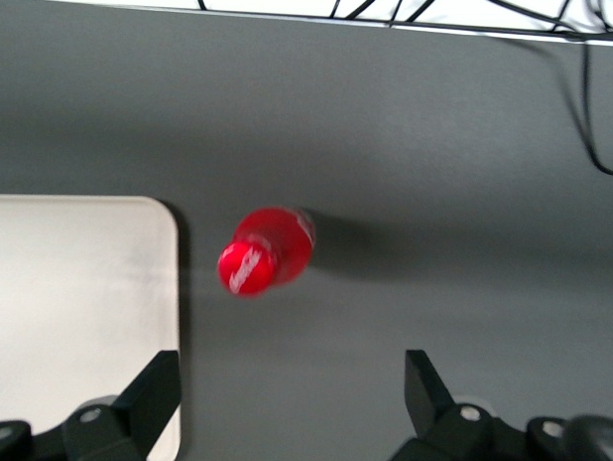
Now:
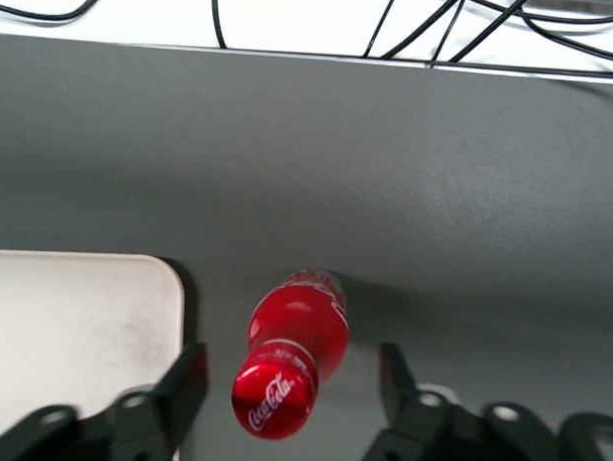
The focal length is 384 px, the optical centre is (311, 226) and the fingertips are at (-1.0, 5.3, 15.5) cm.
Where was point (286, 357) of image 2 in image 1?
[256, 240]
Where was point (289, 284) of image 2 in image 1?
[264, 208]
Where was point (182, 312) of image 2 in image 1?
[176, 247]
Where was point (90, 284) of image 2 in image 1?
[94, 224]
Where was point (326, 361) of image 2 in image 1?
[292, 259]
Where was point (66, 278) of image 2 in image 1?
[72, 219]
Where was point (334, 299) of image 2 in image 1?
[301, 221]
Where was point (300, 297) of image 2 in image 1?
[271, 213]
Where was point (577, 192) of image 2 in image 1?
[514, 137]
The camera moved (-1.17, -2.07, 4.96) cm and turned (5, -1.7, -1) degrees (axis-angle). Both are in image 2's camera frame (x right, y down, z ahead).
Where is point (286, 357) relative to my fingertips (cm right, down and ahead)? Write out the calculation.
Match in image 1: (256, 240)
Lens distortion: small
Corrected for the turn = (256, 240) rotated by (-5, 1.7, 1) degrees = (267, 273)
Parallax in y = 273 − 357 = -84 px
Pixels from centre = 273 − 226 = 47 px
Depth = (focal length × move down − pixels from centre × move ahead) ÷ parallax = (384 × (-2.07) − 47 × 4.96) ÷ (-84) = (-794.88 − 233.12) ÷ (-84) = -1028 ÷ (-84) = 12.2 cm
Right of the camera = (x − centre x) × depth ÷ focal length = (286 − 311) × 12.2 ÷ 384 = -0.8 cm
Down from the camera = (y − centre y) × depth ÷ focal length = (357 − 226) × 12.2 ÷ 384 = 4.2 cm
From the fingertips = (right, down, depth) − fingertips = (-0.8, 4.2, 12.2) − (-1.0, 5.3, 15.5) = (0.2, -1.1, -3.3) cm
If I closed now, would that point be between the fingertips? maybe
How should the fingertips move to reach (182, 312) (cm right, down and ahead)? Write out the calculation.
Match in image 1: (176, 247)
Lens distortion: small
Corrected for the turn = (176, 247) rotated by (-5, 1.7, 1) degrees = (187, 278)
Parallax in y = 278 − 312 = -34 px
Pixels from centre = 278 − 226 = 52 px
Depth = (focal length × move down − pixels from centre × move ahead) ÷ parallax = (384 × (-2.07) − 52 × 4.96) ÷ (-34) = (-794.88 − 257.92) ÷ (-34) = -1052.8 ÷ (-34) = 31.0 cm
Right of the camera = (x − centre x) × depth ÷ focal length = (182 − 311) × 31.0 ÷ 384 = -10.4 cm
Down from the camera = (y − centre y) × depth ÷ focal length = (312 − 226) × 31.0 ÷ 384 = 6.9 cm
From the fingertips = (right, down, depth) − fingertips = (-10.4, 6.9, 31.0) − (-1.0, 5.3, 15.5) = (-9.4, 1.6, 15.5) cm
If I closed now, would that point be between the fingertips? no
